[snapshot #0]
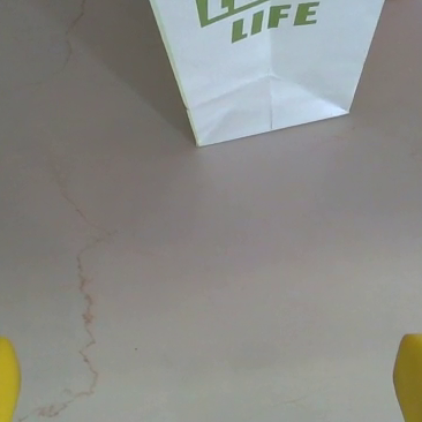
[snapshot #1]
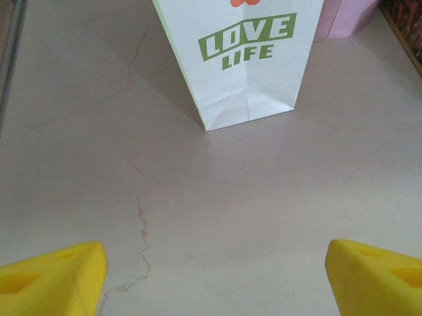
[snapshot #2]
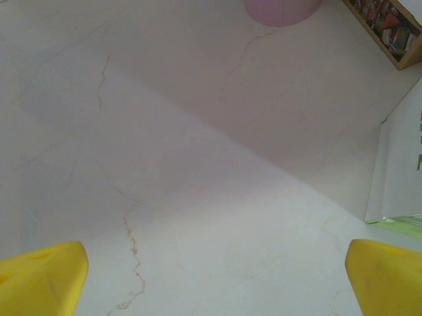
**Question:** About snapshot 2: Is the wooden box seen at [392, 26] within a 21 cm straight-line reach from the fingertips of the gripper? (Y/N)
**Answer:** N

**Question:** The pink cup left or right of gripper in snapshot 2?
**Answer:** right

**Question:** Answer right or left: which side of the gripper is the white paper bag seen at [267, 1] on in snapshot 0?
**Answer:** right

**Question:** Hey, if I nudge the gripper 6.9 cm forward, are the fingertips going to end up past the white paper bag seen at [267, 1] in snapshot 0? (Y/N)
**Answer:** N

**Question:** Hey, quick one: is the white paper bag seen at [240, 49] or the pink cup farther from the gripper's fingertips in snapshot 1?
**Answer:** the pink cup

